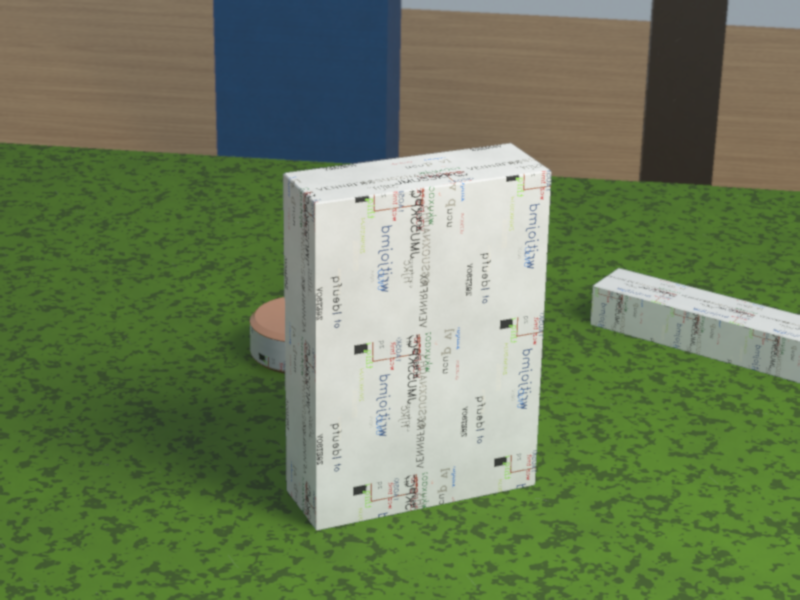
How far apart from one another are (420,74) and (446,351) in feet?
13.689

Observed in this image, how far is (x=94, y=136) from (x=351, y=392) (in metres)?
3.701

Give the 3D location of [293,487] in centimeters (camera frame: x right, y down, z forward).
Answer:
(-7.4, 13.0, 127.1)

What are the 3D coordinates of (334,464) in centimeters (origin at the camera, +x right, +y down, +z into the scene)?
(-4.4, 11.0, 122.3)

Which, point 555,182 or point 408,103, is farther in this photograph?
point 408,103

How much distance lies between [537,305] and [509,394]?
2.62 inches

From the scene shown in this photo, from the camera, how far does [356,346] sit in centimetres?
119.4

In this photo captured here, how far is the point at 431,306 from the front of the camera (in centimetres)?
120.6

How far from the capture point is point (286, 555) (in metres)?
1.210

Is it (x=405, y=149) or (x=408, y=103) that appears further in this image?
(x=408, y=103)

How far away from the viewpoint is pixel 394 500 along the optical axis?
1255 millimetres

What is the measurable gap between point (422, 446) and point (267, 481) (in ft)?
0.408

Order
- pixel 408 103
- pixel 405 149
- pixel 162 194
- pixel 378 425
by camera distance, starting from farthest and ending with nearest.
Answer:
pixel 408 103
pixel 405 149
pixel 162 194
pixel 378 425

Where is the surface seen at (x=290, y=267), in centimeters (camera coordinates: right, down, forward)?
(-7.2, -2.1, 120.5)

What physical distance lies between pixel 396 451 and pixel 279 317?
0.263 m

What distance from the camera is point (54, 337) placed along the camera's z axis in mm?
1509

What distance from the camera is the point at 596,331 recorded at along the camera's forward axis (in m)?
1.537

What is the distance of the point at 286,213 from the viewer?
1.196 m

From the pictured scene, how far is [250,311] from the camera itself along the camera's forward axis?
156.2 cm

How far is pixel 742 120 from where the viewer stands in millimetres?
4998

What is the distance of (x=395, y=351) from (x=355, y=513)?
12.1 centimetres

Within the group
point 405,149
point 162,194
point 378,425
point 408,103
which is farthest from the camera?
point 408,103
